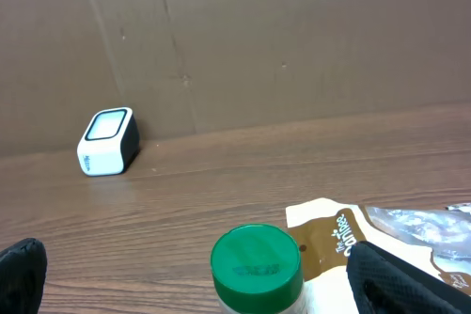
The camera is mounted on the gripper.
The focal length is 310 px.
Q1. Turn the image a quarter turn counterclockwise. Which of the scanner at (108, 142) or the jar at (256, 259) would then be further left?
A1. The scanner.

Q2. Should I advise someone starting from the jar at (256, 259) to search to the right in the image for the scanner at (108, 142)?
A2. No.

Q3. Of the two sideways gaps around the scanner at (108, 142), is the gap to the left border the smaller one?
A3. Yes.

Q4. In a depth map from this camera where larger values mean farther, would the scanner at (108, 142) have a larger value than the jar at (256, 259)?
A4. Yes.

